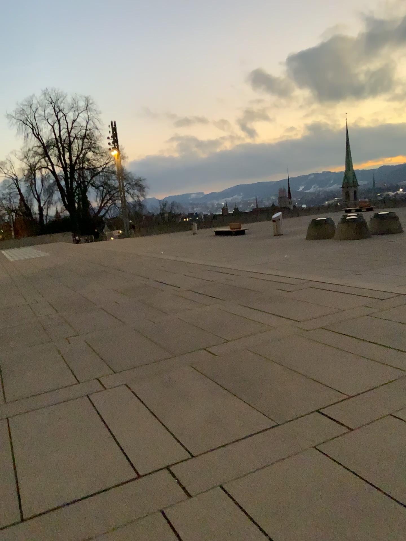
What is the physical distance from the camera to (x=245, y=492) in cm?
270

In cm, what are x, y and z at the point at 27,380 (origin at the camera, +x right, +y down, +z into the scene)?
(-192, 127, 495)

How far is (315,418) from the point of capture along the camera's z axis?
3492 millimetres

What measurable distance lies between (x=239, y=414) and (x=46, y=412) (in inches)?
70.3

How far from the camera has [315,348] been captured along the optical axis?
4965 mm

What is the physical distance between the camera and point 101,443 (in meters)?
3.48

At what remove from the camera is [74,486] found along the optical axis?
2.97 meters

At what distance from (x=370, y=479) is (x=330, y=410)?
0.91 meters

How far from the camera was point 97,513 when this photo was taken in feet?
8.78

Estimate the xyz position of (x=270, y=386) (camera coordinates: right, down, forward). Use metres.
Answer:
(0.64, 1.13, 4.17)

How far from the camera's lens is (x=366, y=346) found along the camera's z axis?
15.7 ft

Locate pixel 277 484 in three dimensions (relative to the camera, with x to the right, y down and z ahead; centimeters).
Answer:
(46, 134, 275)

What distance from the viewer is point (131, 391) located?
4426 millimetres

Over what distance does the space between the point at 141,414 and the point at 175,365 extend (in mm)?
1109

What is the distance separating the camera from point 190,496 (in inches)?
107
